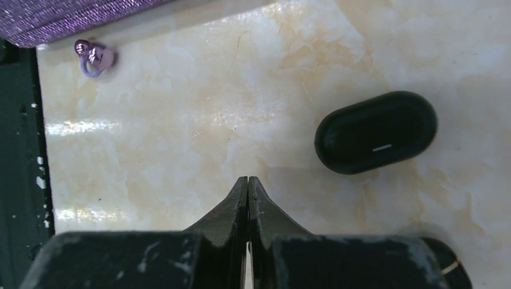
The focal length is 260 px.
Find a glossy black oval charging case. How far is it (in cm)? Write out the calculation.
Position in the image: (378, 132)
Edge pixels: (316, 152), (435, 113)
Size in the image = √((435 − 316)² + (152 − 113)²) = 125 px
Actual size ≈ 6.6 cm
Distance = focal length × actual size / size in the image = 260 × 6.6 / 125 = 13.7 cm
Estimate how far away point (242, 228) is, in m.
0.077
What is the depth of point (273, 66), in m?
0.171
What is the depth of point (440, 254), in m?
0.146
